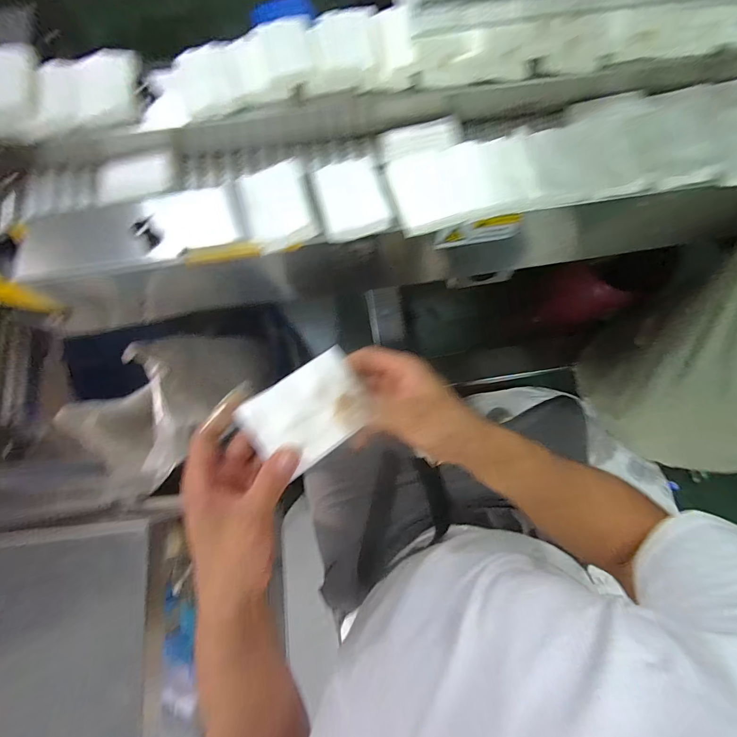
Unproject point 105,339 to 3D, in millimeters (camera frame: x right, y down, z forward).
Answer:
(-741, -82, 1007)

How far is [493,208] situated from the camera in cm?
42.1

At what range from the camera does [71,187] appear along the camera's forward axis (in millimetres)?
529

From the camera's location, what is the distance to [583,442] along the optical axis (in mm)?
742

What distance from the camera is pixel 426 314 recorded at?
1.50 metres

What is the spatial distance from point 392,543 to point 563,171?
544mm

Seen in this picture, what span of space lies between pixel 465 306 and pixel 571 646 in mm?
1327

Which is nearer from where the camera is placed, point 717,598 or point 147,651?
point 717,598

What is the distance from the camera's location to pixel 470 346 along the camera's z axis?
1.51 metres

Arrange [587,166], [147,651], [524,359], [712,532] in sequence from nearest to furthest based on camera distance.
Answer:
[712,532], [147,651], [587,166], [524,359]

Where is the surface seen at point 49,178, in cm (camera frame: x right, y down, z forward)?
(-46.6, -27.8, 52.1)

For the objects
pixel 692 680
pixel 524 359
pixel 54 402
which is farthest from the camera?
pixel 524 359

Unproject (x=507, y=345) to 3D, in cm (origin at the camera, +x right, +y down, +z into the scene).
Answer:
(56.1, -9.4, 143.8)

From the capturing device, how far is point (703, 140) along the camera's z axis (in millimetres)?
436

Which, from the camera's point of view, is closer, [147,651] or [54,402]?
[147,651]

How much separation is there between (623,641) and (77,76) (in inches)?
31.19

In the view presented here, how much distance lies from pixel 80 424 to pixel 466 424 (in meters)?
0.87

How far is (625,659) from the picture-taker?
205 millimetres

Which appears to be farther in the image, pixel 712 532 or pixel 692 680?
pixel 712 532

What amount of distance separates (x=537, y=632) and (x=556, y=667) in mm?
31

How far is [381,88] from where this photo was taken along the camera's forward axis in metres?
0.48

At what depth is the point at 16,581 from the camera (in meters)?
0.47

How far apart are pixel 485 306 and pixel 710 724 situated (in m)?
1.35
